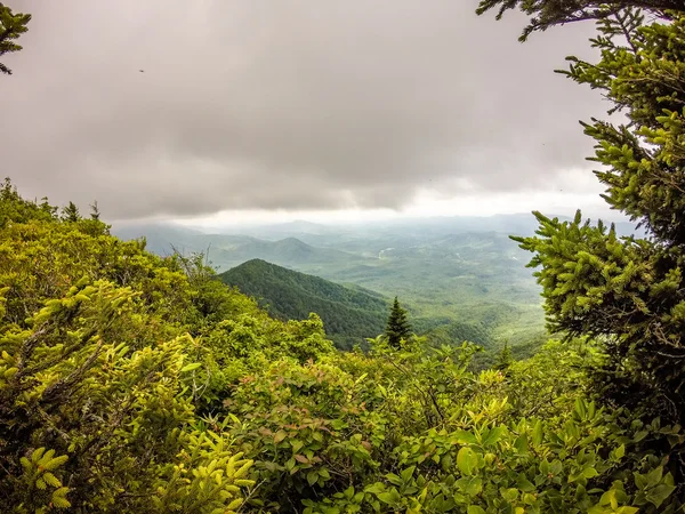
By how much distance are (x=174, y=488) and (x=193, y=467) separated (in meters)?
0.45

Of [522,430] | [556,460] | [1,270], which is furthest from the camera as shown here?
[1,270]

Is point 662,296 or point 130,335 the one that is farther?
point 130,335

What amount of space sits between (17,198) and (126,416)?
36192mm

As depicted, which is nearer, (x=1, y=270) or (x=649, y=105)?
(x=649, y=105)

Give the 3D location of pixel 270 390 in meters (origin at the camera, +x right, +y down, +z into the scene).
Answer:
(-0.90, 1.65, 4.04)

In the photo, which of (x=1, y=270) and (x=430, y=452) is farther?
(x=1, y=270)

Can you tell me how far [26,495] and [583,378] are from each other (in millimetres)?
5342

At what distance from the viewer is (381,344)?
5.68 metres

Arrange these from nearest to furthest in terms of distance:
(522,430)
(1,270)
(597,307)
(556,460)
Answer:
(556,460), (522,430), (597,307), (1,270)

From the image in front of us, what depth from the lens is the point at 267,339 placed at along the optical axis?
13.6 meters

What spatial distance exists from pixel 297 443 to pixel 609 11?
22.7 ft

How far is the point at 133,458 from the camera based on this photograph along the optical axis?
2.27 metres

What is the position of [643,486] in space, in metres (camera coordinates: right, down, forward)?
(1.91, 1.45, 2.07)

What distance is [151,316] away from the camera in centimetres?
920

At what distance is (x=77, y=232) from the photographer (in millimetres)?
12906

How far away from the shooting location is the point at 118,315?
2482 mm

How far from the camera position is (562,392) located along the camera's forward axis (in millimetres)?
6301

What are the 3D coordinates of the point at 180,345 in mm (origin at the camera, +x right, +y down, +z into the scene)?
(-1401, 767, 2832)

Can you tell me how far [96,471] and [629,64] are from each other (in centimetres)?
597

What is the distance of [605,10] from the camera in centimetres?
468

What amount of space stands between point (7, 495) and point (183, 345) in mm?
1355

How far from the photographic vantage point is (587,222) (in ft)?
11.3
